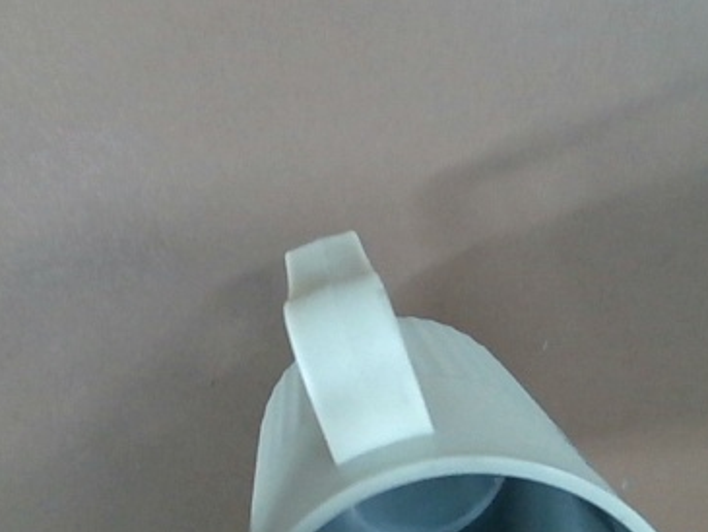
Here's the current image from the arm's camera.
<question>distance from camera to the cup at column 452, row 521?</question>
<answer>roughly 21.8 cm</answer>
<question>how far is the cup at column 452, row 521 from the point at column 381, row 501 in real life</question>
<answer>roughly 2.2 cm</answer>
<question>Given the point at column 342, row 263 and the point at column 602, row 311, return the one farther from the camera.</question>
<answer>the point at column 602, row 311</answer>
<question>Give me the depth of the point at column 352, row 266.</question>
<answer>roughly 16.2 cm</answer>
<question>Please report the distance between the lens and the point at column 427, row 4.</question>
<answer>roughly 24.7 cm</answer>
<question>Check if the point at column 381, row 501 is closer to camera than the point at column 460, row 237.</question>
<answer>yes</answer>
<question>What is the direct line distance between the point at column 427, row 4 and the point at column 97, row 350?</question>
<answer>roughly 17.2 cm</answer>
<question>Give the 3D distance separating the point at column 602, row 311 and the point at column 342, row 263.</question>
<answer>roughly 13.4 cm</answer>
